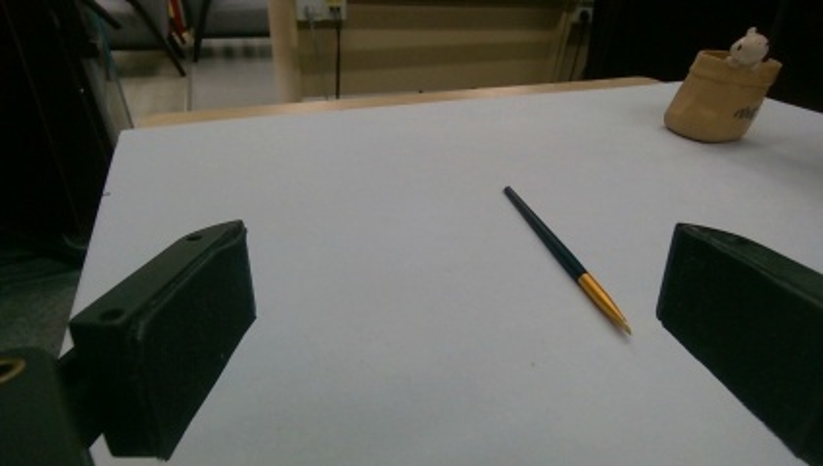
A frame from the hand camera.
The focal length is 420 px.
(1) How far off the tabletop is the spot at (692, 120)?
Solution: 2.0cm
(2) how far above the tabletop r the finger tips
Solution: 8.8cm
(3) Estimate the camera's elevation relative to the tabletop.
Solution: 15.2cm
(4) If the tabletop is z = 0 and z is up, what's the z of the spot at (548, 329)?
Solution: 0.0cm
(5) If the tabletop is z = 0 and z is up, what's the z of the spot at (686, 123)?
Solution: 1.5cm
